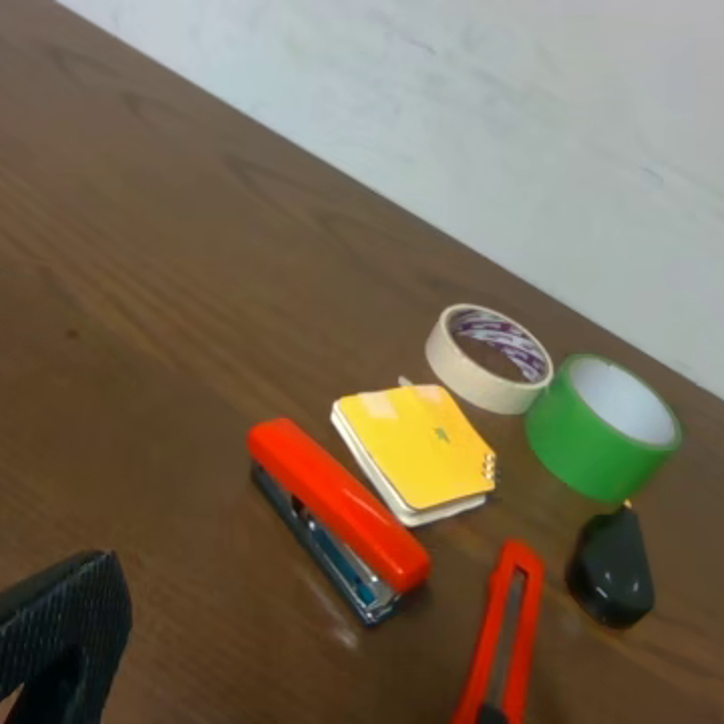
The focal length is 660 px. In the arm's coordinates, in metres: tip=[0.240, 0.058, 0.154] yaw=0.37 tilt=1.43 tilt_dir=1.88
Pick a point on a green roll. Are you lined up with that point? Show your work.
Green roll: pixel (602, 423)
Spot straight below the gripper: below the picture
Gap right in the picture ~ 0.154 m
Gap up in the picture ~ 0.240 m
Picture right, in the arm's axes = (cos(yaw), sin(yaw)) = (cos(0.37), sin(0.37)) = (0.932, 0.362)
Picture up, in the arm's axes = (-sin(yaw), cos(yaw)) = (-0.362, 0.932)
Move = gap right * picture right + gap up * picture up = 0.154 * (0.932, 0.362) + 0.240 * (-0.362, 0.932) = (0.057, 0.279) m
Target = tip + move = (0.240, 0.058) + (0.057, 0.279) = (0.297, 0.337) m
Distance to move = sqrt(0.057**2 + 0.279**2) = 0.285 m
Lined up (within 0.02 m)? 0.285 >= 0.02, so no
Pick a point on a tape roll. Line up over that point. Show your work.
Tape roll: pixel (493, 393)
Spot straight below the gripper: below the picture
Gap right in the picture ~ 0.103 m
Gap up in the picture ~ 0.285 m
Picture right, in the arm's axes = (cos(yaw), sin(yaw)) = (cos(0.37), sin(0.37)) = (0.932, 0.362)
Picture up, in the arm's axes = (-sin(yaw), cos(yaw)) = (-0.362, 0.932)
Move = gap right * picture right + gap up * picture up = 0.103 * (0.932, 0.362) + 0.285 * (-0.362, 0.932) = (-0.007, 0.303) m
Target = tip + move = (0.240, 0.058) + (-0.007, 0.303) = (0.233, 0.361) m
Distance to move = sqrt((-0.007)**2 + 0.303**2) = 0.303 m
Lined up before moving (within 0.02 m)? 0.303 >= 0.02, so no
